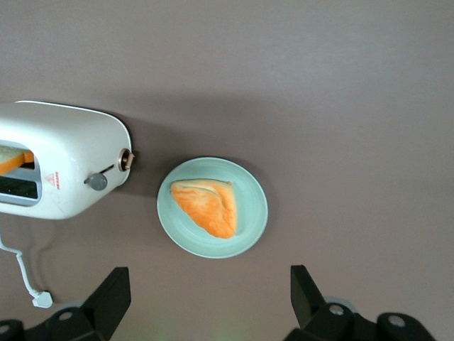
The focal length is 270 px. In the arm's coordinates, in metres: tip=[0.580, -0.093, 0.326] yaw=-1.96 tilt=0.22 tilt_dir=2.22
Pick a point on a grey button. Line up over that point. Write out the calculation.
Grey button: pixel (96, 182)
Going straight down, the gripper lands at: (246, 142)
Offset right in the image ≈ -0.187 m
Offset up in the image ≈ -0.021 m
Image right, in the arm's axes = (cos(yaw), sin(yaw)) = (cos(-1.96), sin(-1.96)) = (-0.379, -0.925)
Image up, in the arm's axes = (-sin(yaw), cos(yaw)) = (0.925, -0.379)
Move = offset right * image right + offset up * image up = -0.187 * (-0.379, -0.925) + (-0.021) * (0.925, -0.379) = (0.051, 0.181) m
New position = tip + move = (0.580, -0.093) + (0.051, 0.181) = (0.631, 0.088) m
Distance to move = sqrt(0.051^2 + 0.181^2) = 0.188 m
Lined up before the move (within 0.02 m)? 0.188 >= 0.02, so no
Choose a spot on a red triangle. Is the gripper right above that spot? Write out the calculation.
Red triangle: pixel (52, 180)
Going straight down, the gripper lands at: (246, 142)
Offset right in the image ≈ -0.237 m
Offset up in the image ≈ -0.015 m
Image right, in the arm's axes = (cos(yaw), sin(yaw)) = (cos(-1.96), sin(-1.96)) = (-0.379, -0.925)
Image up, in the arm's axes = (-sin(yaw), cos(yaw)) = (0.925, -0.379)
Move = offset right * image right + offset up * image up = -0.237 * (-0.379, -0.925) + (-0.015) * (0.925, -0.379) = (0.076, 0.225) m
New position = tip + move = (0.580, -0.093) + (0.076, 0.225) = (0.656, 0.132) m
Distance to move = sqrt(0.076^2 + 0.225^2) = 0.237 m
Lined up (within 0.02 m)? 0.237 >= 0.02, so no
